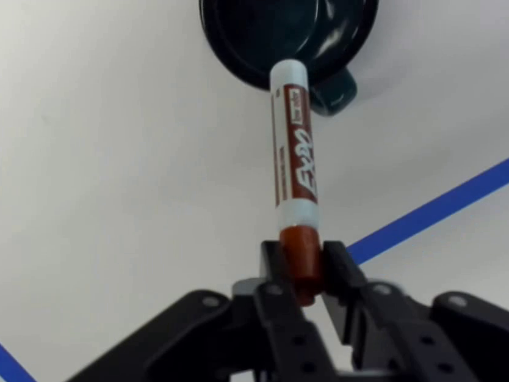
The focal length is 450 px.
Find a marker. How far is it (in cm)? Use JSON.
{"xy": [296, 208], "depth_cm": 17.4}
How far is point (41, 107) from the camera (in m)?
0.35
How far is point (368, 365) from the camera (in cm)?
11.7
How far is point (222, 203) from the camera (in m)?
0.39
